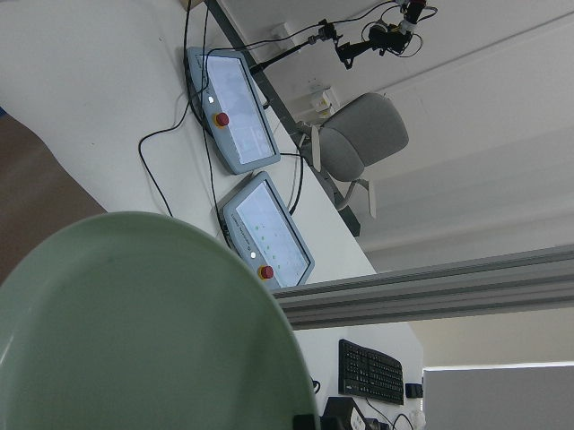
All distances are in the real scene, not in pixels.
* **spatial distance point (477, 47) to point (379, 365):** 164 cm
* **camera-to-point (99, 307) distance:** 22 cm
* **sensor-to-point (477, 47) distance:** 209 cm
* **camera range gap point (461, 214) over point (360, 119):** 92 cm
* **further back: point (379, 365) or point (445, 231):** Point (445, 231)
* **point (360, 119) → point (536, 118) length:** 113 cm
